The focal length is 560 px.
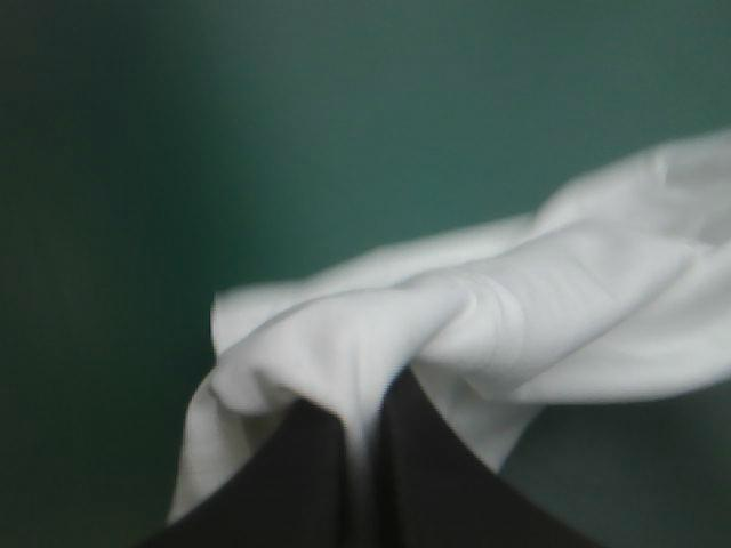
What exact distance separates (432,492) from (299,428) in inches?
0.97

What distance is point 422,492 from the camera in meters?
0.069

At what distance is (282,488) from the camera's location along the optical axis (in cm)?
7.0

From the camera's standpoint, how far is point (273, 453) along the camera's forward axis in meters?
0.079

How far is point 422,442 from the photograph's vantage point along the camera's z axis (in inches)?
3.23

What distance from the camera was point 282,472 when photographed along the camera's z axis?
0.074 m

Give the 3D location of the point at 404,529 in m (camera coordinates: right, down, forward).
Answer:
(0.005, 0.031, 0.062)

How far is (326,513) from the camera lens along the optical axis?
0.066 metres

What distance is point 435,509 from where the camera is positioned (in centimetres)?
6.6

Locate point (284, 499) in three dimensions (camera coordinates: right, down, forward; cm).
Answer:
(-0.9, 3.0, 6.8)

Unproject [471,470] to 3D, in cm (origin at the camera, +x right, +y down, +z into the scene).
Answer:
(1.4, 3.0, 7.5)

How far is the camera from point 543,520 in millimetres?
63

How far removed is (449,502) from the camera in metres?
0.067
